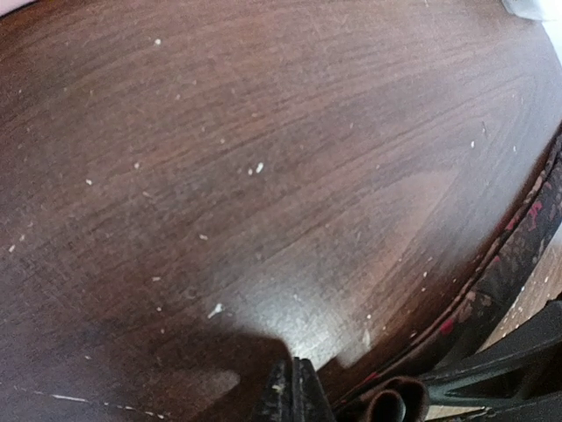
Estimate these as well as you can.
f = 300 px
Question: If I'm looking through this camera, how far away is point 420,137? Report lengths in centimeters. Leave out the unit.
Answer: 12.7

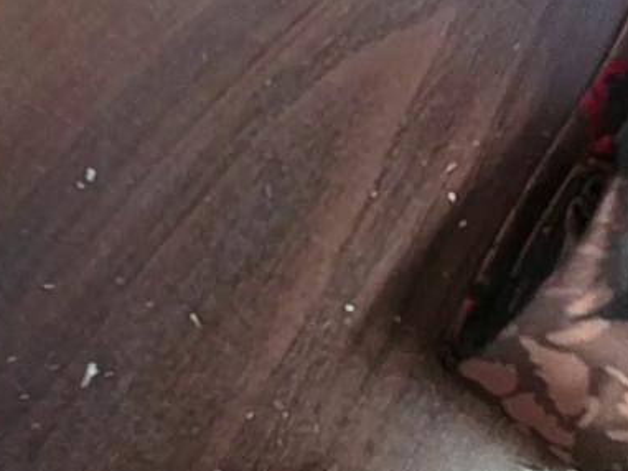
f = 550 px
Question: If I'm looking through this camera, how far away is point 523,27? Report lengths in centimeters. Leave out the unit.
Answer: 14.4

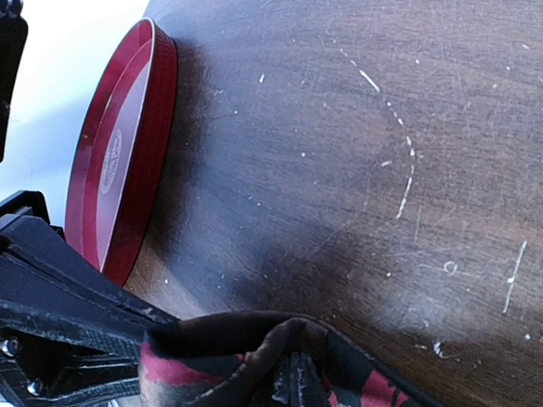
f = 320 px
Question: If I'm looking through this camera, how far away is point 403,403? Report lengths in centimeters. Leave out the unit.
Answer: 6.5

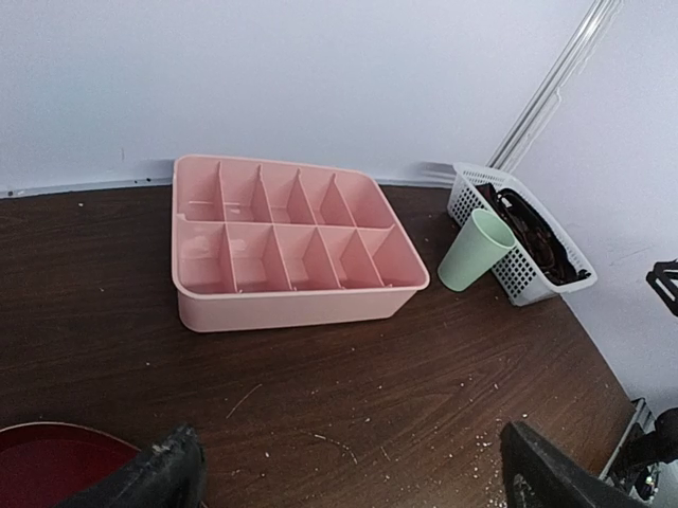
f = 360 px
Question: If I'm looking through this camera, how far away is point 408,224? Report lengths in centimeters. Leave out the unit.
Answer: 66.8

